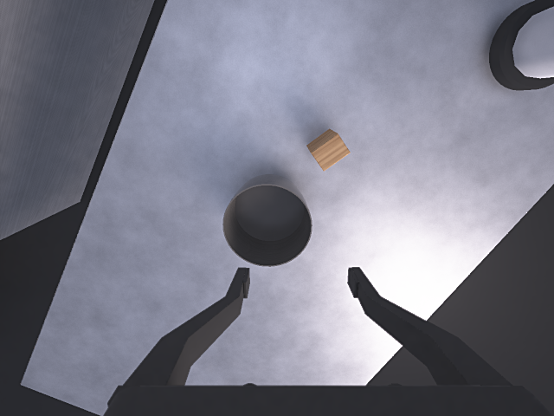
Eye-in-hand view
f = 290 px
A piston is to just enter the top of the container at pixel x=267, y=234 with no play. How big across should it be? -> 10.0 cm
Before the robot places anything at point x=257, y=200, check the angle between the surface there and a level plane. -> 0°
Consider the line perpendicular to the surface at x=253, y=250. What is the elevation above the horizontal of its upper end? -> 3°
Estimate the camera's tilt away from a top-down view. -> 20°
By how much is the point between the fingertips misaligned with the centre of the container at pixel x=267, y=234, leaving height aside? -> 5.7 cm
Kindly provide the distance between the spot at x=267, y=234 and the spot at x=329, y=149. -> 15.4 cm
